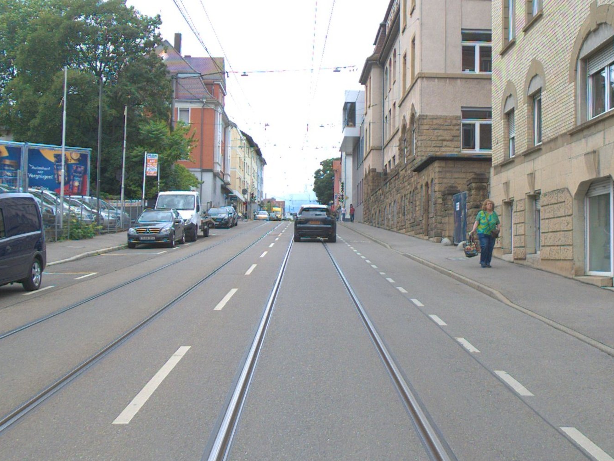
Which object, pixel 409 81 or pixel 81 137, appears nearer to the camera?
pixel 409 81

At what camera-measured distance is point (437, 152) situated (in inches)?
1501

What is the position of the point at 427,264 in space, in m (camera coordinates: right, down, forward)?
(3.49, 0.95, 21.31)

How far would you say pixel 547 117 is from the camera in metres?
18.1

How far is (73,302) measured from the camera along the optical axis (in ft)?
40.1

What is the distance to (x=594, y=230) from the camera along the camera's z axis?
16057mm

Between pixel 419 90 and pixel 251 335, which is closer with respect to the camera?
pixel 251 335

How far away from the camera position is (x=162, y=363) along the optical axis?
7626mm

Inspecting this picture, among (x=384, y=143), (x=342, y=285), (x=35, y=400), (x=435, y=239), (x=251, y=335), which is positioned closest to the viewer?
(x=35, y=400)

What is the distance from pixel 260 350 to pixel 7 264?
20.2ft

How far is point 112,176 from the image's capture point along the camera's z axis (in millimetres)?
47531

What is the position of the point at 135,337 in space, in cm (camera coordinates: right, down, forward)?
(-209, 123, 914)

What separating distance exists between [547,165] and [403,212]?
25.6m

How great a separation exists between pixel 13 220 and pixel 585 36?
11938 mm

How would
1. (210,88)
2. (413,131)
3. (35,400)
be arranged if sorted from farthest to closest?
(210,88), (413,131), (35,400)

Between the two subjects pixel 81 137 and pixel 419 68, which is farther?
pixel 81 137

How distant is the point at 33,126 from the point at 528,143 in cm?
3453

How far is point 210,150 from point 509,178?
54.4m

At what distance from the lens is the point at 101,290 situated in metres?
14.0

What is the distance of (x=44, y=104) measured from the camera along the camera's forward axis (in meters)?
45.9

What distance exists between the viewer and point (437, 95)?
38.3m

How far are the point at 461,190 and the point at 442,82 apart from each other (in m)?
9.79

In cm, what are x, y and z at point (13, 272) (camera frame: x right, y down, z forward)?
(-500, 67, 1283)
